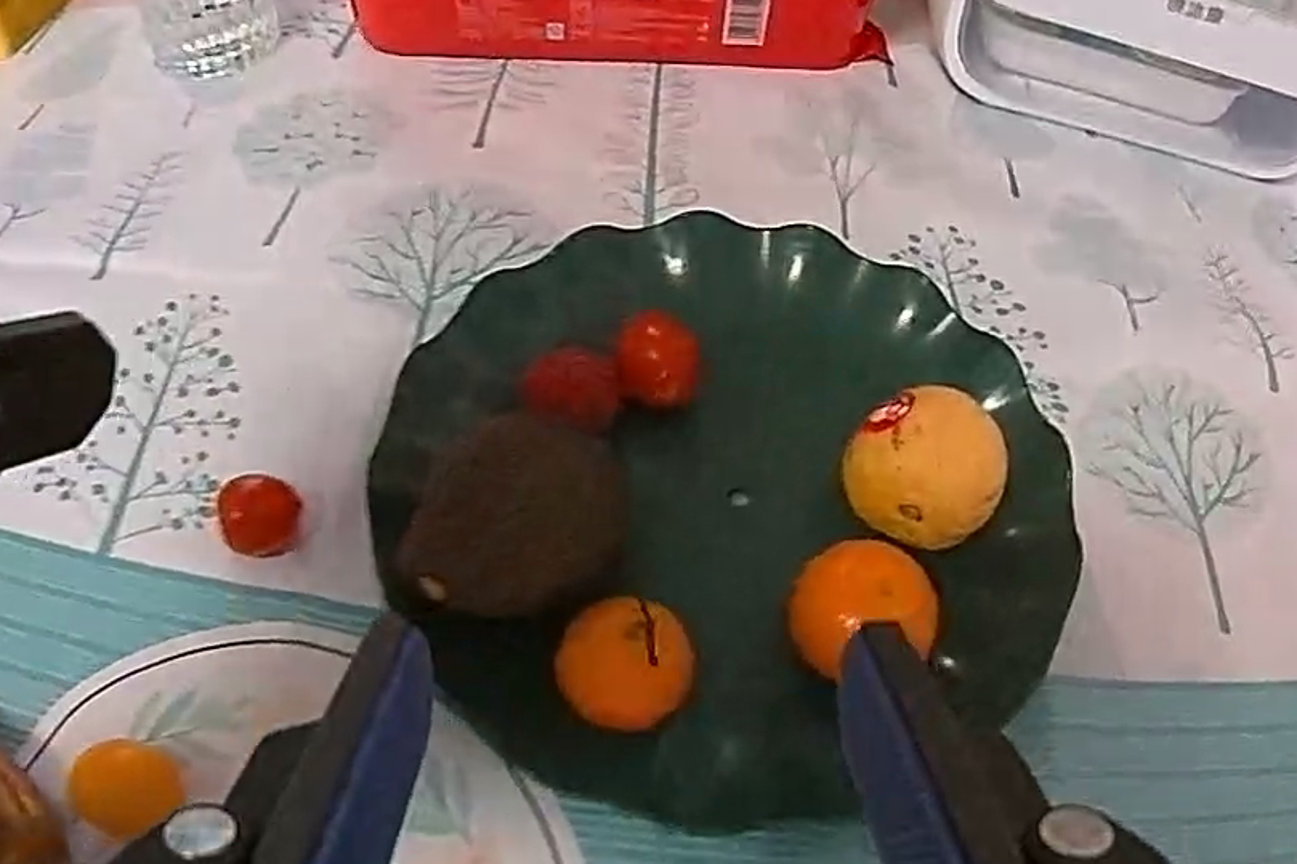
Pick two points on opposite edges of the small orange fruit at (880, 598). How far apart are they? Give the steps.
Physical span ~ 4.5 cm
Opposite edges: (788, 624), (932, 585)
Span in the image = sqrt((932 - 788)**2 + (624 - 585)**2) = 149 px
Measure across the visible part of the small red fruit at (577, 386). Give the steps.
Physical span ~ 3.4 cm
Opposite edges: (526, 370), (619, 400)
Span in the image = sqrt((619 - 526)**2 + (400 - 370)**2) = 98 px
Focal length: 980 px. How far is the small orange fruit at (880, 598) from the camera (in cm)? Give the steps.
Depth = focal length * physical span / span in the image = 980 * 4.5 / 149 = 29.6 cm
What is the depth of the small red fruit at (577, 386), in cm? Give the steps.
Depth = focal length * physical span / span in the image = 980 * 3.4 / 98 = 34.0 cm
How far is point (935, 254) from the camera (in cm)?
42.8
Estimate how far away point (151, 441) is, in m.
0.35
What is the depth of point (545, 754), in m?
0.26
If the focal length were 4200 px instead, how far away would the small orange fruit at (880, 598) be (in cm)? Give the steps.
Depth = focal length * physical span / span in the image = 4200 * 4.5 / 149 = 126.8 cm
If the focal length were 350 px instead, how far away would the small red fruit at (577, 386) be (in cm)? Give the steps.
Depth = focal length * physical span / span in the image = 350 * 3.4 / 98 = 12.1 cm
